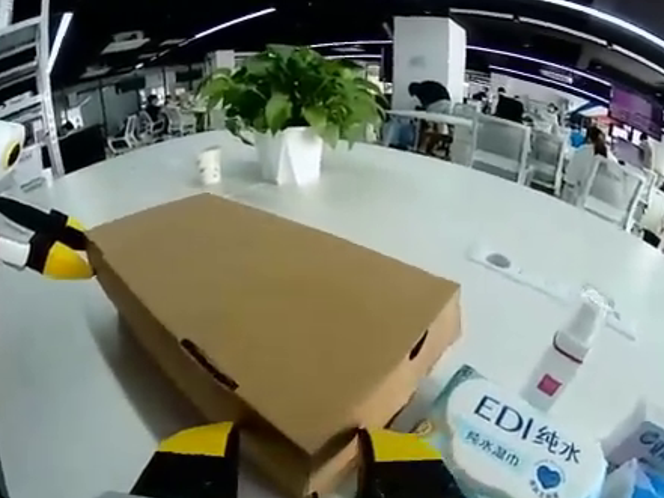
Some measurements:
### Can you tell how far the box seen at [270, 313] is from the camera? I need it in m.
0.145

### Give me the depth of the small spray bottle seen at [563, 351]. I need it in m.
0.159

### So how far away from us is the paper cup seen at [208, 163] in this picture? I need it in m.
0.666

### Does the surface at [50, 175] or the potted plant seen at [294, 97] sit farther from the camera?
surface at [50, 175]

